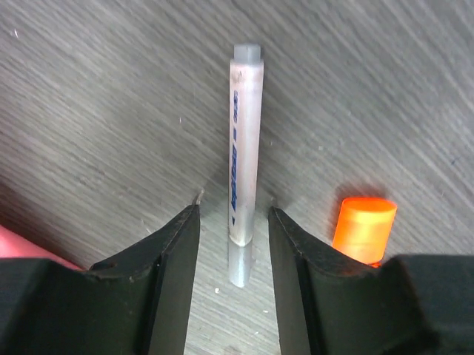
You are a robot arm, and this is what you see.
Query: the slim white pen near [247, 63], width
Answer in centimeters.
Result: It's about 1.2 cm across.
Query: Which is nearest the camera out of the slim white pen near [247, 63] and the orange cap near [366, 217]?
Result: The slim white pen, it seems.
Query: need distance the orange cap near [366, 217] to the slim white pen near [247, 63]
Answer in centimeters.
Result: Roughly 8.8 cm in a straight line.
